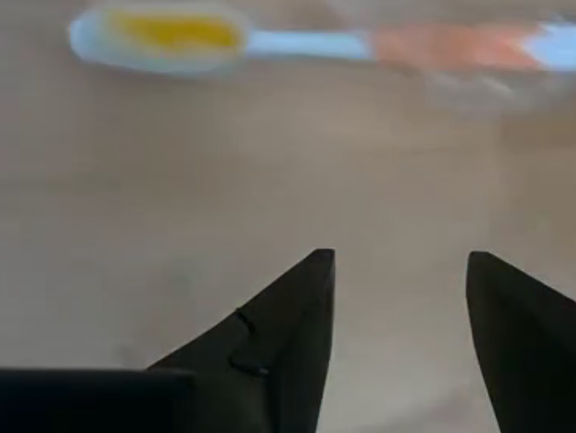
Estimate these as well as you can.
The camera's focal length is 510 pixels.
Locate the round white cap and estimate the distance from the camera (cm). not visible
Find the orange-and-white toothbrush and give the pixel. column 348, row 44
